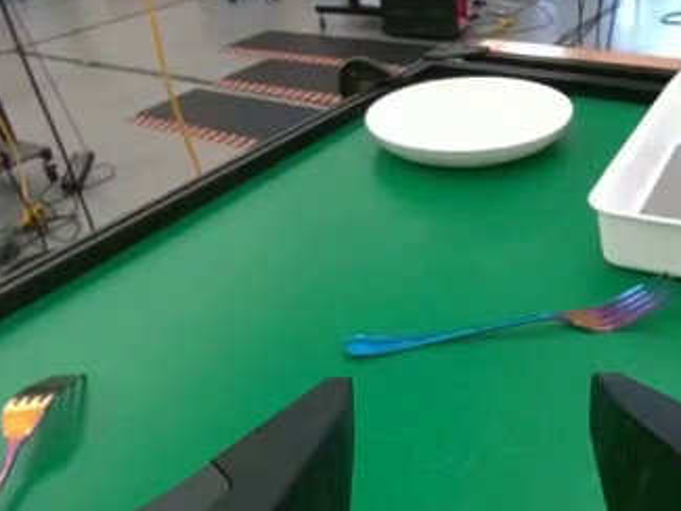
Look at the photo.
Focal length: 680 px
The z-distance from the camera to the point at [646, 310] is 40.3 centimetres.
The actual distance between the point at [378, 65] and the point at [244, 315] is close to 46.9 centimetres.
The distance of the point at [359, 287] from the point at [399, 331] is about 6.1 centimetres.
